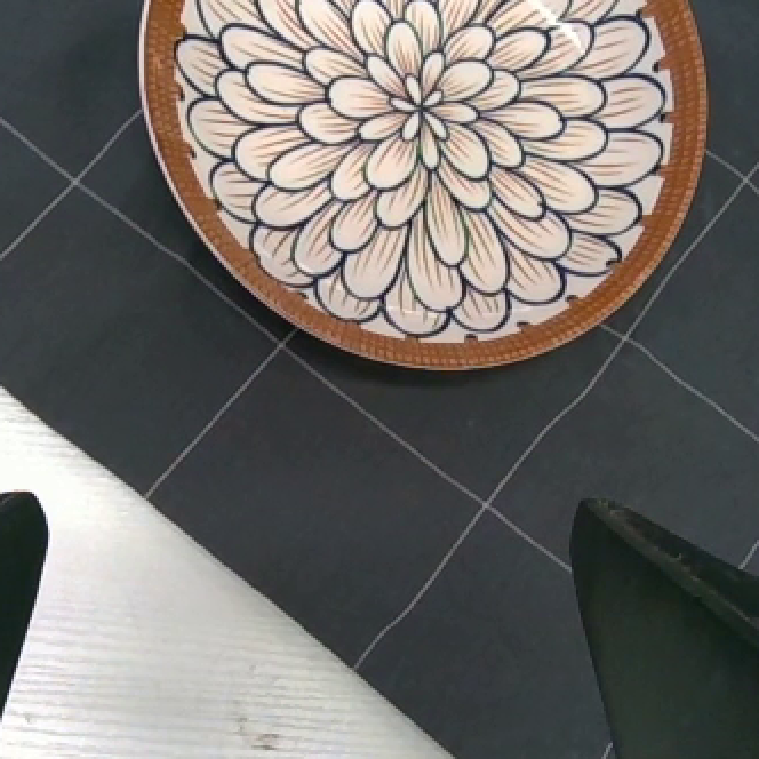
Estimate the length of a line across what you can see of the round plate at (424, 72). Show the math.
True span ≈ 20.2 cm
Edges: (147, 108), (705, 108)
Span in pixels = 705 - 147 = 558 px
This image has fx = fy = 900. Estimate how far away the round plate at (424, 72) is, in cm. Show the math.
Distance = focal length × true span / span in pixels = 900 × 20.2 / 558 = 32.6 cm
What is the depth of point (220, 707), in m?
0.32
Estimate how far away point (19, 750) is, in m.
0.31
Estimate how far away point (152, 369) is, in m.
0.32
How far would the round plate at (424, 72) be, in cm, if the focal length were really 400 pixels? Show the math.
Distance = focal length × true span / span in pixels = 400 × 20.2 / 558 = 14.5 cm
